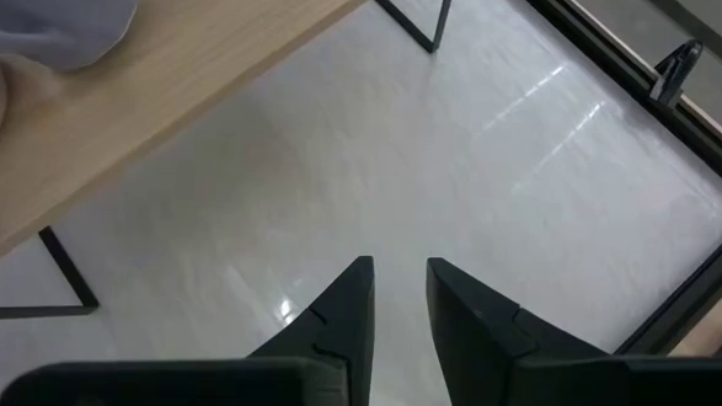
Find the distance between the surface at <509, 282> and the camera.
34.8 centimetres.

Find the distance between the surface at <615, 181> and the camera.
36.9 centimetres.

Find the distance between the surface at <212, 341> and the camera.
34.2 centimetres.

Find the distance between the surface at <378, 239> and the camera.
36.1 centimetres.

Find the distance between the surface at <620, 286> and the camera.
34.4 centimetres.

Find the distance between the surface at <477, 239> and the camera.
35.9 centimetres.

